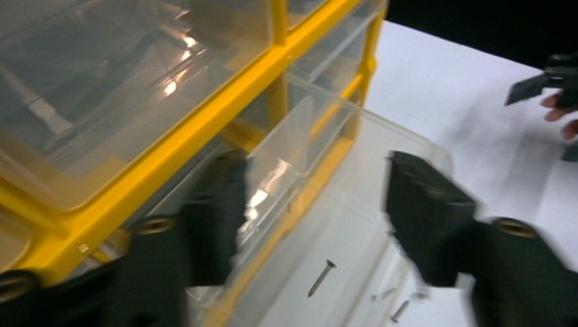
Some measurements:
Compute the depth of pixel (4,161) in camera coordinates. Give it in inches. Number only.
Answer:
3
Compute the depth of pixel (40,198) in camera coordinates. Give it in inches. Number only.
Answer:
3
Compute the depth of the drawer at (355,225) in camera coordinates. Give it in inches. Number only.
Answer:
13
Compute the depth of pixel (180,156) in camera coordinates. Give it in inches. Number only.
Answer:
5
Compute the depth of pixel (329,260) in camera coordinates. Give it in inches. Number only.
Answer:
12
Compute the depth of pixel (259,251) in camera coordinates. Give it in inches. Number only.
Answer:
11
